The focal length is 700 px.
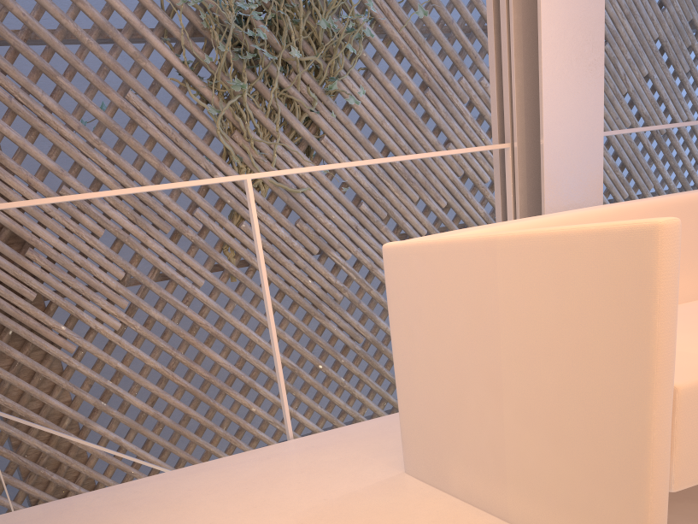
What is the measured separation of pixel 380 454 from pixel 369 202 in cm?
206

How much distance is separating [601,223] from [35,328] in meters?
2.19

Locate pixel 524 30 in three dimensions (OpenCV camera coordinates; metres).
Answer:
(0.33, -0.41, 1.60)

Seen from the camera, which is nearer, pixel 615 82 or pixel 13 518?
pixel 13 518

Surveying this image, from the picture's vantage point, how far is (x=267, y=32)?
117 inches

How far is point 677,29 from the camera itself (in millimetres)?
4212

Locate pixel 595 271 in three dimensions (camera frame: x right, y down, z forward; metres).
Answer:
(0.23, 0.01, 0.71)

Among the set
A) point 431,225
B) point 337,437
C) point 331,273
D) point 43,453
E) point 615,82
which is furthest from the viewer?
point 615,82

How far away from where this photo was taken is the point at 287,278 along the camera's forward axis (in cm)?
298

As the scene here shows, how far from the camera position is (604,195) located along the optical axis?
4044 millimetres

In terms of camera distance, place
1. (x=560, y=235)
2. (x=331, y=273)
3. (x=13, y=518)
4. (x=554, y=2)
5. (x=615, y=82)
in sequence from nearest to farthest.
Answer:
(x=560, y=235) < (x=13, y=518) < (x=554, y=2) < (x=331, y=273) < (x=615, y=82)

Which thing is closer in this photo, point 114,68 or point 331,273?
point 114,68

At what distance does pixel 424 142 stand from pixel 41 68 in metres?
1.52

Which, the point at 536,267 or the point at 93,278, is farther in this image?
the point at 93,278

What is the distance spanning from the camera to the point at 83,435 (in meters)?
2.56

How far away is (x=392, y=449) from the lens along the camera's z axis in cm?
123

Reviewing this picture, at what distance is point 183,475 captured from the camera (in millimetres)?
1231

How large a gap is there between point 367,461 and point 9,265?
5.69ft

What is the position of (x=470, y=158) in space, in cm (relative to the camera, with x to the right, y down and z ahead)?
(53, -42, 348)

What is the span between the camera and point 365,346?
3236 millimetres

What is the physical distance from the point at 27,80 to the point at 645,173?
301cm

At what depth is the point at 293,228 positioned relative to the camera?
300 cm

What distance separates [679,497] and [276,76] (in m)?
2.34
